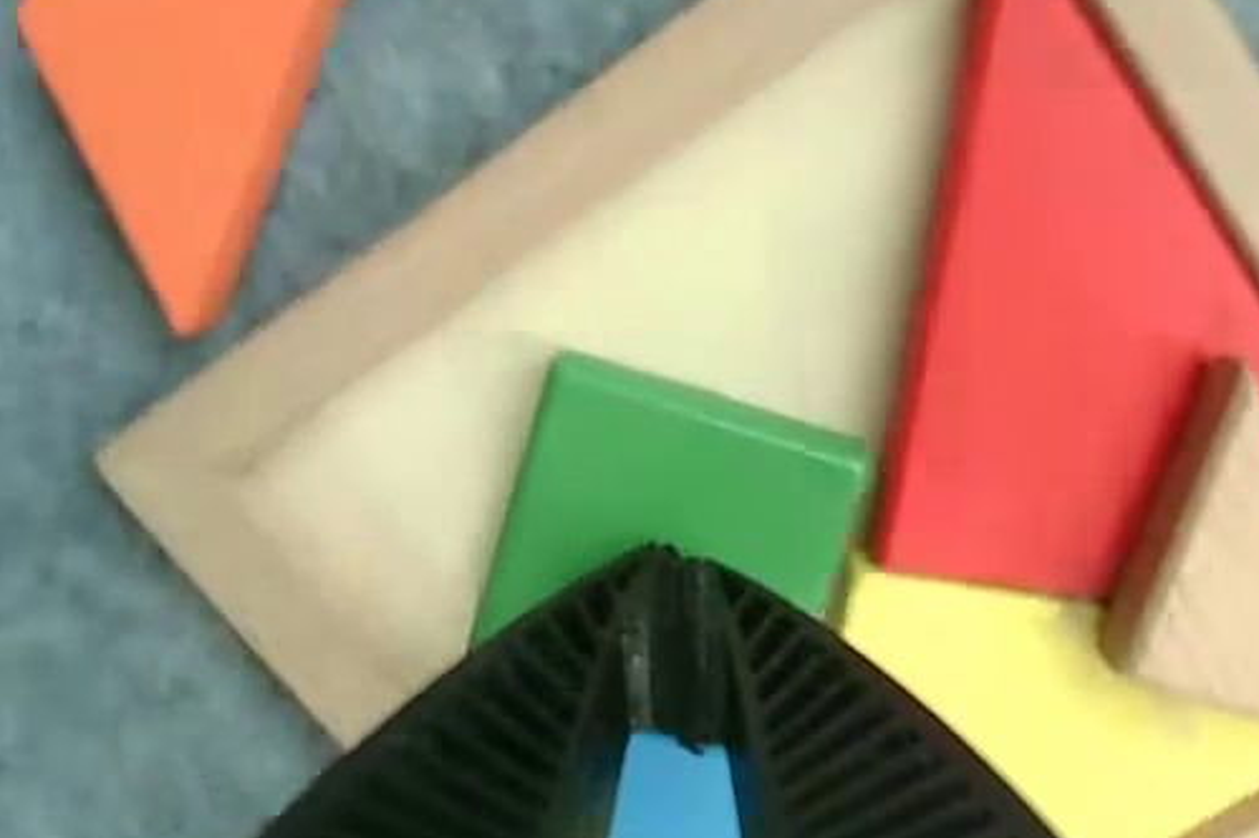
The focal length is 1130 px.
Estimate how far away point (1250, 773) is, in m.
0.127
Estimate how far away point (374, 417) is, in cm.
11.8
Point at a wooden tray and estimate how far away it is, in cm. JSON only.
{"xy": [551, 147], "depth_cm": 10.8}
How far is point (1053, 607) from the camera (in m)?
0.120
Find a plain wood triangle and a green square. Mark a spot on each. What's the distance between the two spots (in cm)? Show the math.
Plain wood triangle: at (1245, 574), depth ≈ 11.2 cm
Green square: at (677, 483), depth ≈ 11.5 cm
Difference in the image plane ≈ 5.7 cm
Depth difference = 11.5 - 11.2 = 0.3 cm
Total distance = √(difference in the image plane² + depth difference²) = √(5.7² + 0.3²) = 5.7 cm
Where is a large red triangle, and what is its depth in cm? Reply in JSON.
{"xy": [1076, 273], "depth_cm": 11.2}
